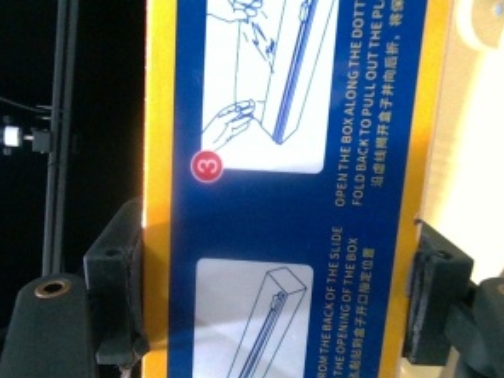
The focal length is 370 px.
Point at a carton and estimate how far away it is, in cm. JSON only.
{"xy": [288, 205], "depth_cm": 7.9}
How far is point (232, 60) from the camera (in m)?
0.074
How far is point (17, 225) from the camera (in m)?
0.902
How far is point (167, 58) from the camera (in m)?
0.075
